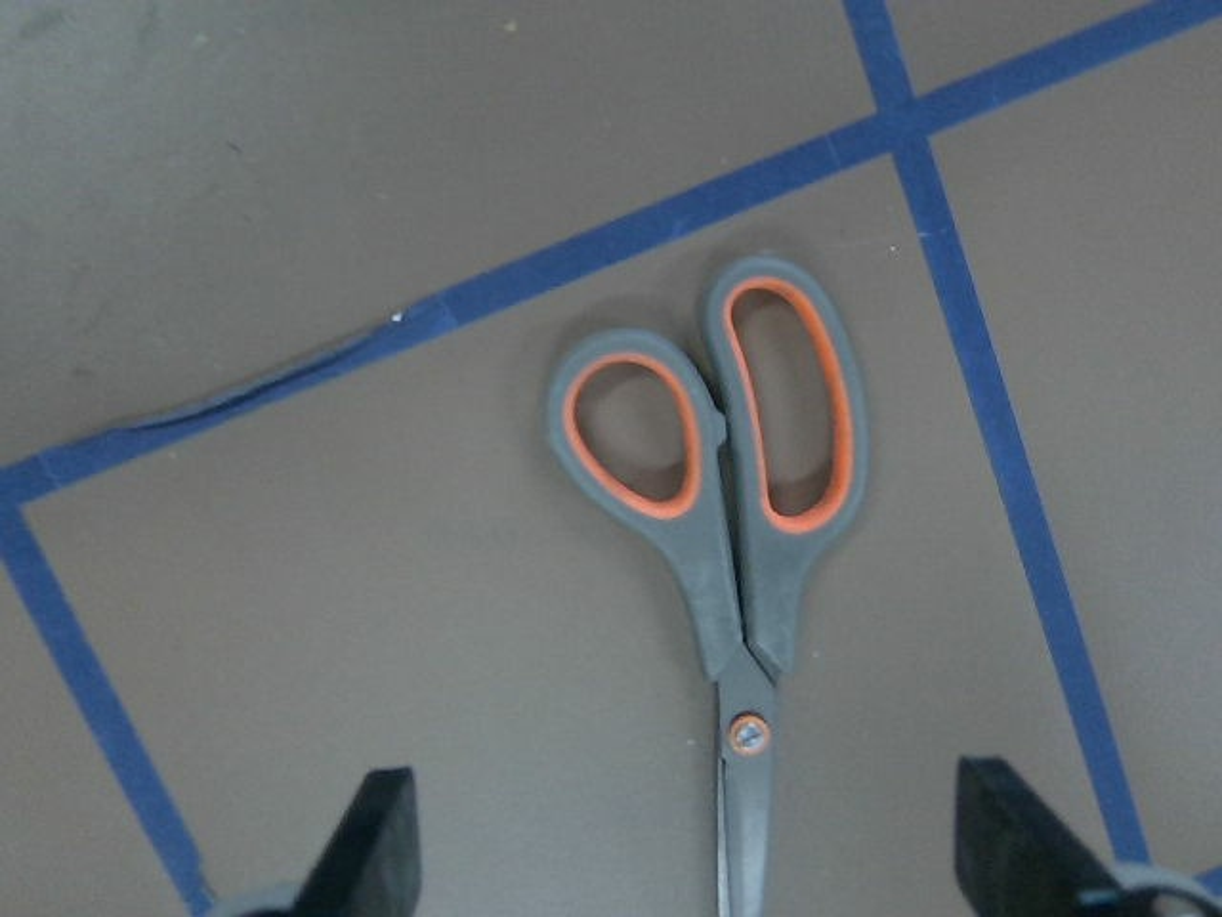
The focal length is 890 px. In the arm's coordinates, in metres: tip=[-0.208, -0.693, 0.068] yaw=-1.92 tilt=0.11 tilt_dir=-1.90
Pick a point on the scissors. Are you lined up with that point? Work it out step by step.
Scissors: pixel (739, 577)
Where the gripper would land: (631, 654)
Offset right in the picture ≈ 0.027 m
Offset up in the picture ≈ 0.022 m
Picture right, in the arm's axes = (cos(yaw), sin(yaw)) = (cos(-1.92), sin(-1.92)) = (-0.342, -0.940)
Picture up, in the arm's axes = (-sin(yaw), cos(yaw)) = (0.940, -0.342)
Move = offset right × picture right + offset up × picture up = 0.027 × (-0.342, -0.940) + 0.022 × (0.940, -0.342) = (0.011, -0.033) m
Goal = tip + move = (-0.208, -0.693) + (0.011, -0.033) = (-0.197, -0.726) m
Distance to move = √(0.011² + (-0.033)²) = 0.035 m
Lined up (within 0.02 m)? 0.035 ≥ 0.02, so no
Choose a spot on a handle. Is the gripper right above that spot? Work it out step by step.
Handle: pixel (778, 545)
Where the gripper would land: (631, 654)
Offset right in the picture ≈ 0.036 m
Offset up in the picture ≈ 0.030 m
Picture right, in the arm's axes = (cos(yaw), sin(yaw)) = (cos(-1.92), sin(-1.92)) = (-0.342, -0.940)
Picture up, in the arm's axes = (-sin(yaw), cos(yaw)) = (0.940, -0.342)
Move = offset right × picture right + offset up × picture up = 0.036 × (-0.342, -0.940) + 0.030 × (0.940, -0.342) = (0.016, -0.044) m
Goal = tip + move = (-0.208, -0.693) + (0.016, -0.044) = (-0.192, -0.737) m
Distance to move = √(0.016² + (-0.044)²) = 0.047 m
Lined up (within 0.02 m)? 0.047 ≥ 0.02, so no
